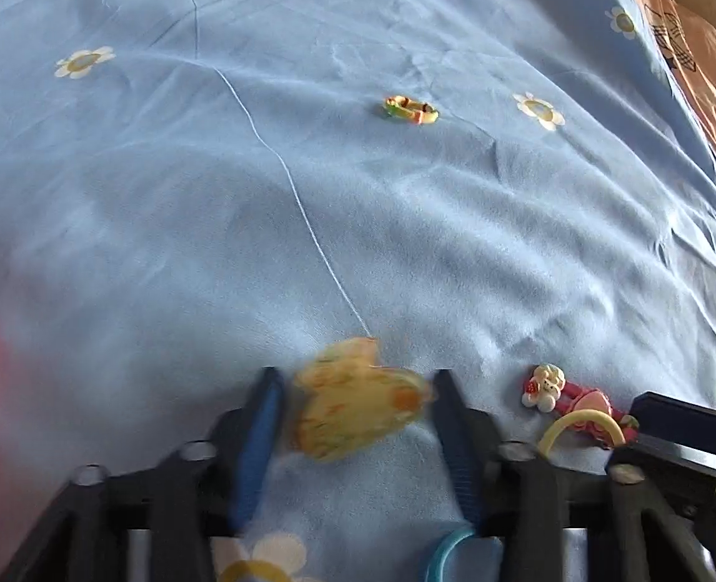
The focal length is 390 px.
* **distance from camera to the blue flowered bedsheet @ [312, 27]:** 9.1 inches
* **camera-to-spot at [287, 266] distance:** 5.6 inches
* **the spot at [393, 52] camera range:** 9.4 inches
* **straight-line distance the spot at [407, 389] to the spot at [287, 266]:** 2.5 inches
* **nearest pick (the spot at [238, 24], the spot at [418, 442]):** the spot at [418, 442]
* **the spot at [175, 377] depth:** 4.6 inches
